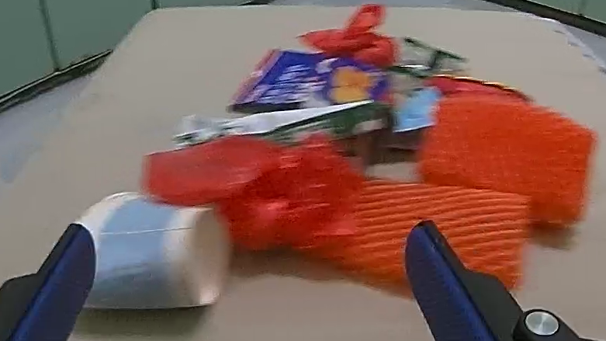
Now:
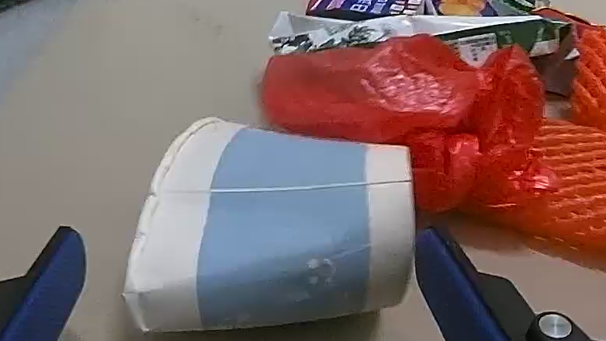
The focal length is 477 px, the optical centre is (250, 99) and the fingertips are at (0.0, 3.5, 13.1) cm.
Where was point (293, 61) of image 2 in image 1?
[163, 157]
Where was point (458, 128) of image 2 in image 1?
[271, 194]
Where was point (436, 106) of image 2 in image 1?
[242, 181]
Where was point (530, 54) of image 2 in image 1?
[351, 133]
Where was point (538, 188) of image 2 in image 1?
[339, 234]
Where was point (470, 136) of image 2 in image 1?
[283, 199]
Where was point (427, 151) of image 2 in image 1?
[246, 210]
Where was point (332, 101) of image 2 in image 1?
[180, 181]
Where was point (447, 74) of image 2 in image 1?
[254, 159]
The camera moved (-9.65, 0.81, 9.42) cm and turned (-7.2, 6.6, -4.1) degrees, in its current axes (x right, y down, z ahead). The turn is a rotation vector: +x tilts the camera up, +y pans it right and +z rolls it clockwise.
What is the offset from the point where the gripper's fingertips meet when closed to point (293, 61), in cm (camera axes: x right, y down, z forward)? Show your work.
In image 1: (163, 157)
Lens distortion: small
Corrected for the turn = (163, 157) rotated by (7.2, -6.6, 4.1) degrees = (104, 89)
Disparity in x = 104 - 293 = -189 px
Pixels from centre = 104 - 250 = -146 px
Depth = (focal length * move right - pixels from centre * move ahead) / disparity = (477 * (-9.65) - (-146) * 9.42) / (-189) = (-4603.05 - (-1375.32)) / (-189) = -3227.73 / (-189) = 17.1 cm
Right of the camera = (x - centre x) * depth / focal length = (293 - 250) * 17.1 / 477 = 1.5 cm
Down from the camera = (y - centre y) * depth / focal length = (61 - 99) * 17.1 / 477 = -1.4 cm
From the fingertips = (right, down, depth) - fingertips = (1.5, -1.4, 17.1) - (0.0, 3.5, 13.1) = (1.5, -4.9, 4.0) cm
Would closing now pinch that exact spot? no
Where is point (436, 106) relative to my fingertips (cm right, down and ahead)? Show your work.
In image 1: (242, 181)
Lens distortion: small
Corrected for the turn = (242, 181) rotated by (7.2, -6.6, 4.1) degrees = (183, 118)
Disparity in x = 183 - 436 = -253 px
Pixels from centre = 183 - 250 = -67 px
Depth = (focal length * move right - pixels from centre * move ahead) / disparity = (477 * (-9.65) - (-67) * 9.42) / (-253) = (-4603.05 - (-631.14)) / (-253) = -3971.91 / (-253) = 15.7 cm
Right of the camera ~ 6.5 cm
Down from the camera ~ 0.2 cm
From the fingertips = (right, down, depth) - fingertips = (6.5, 0.2, 15.7) - (0.0, 3.5, 13.1) = (6.5, -3.3, 2.6) cm
Would closing now pinch that exact spot? no
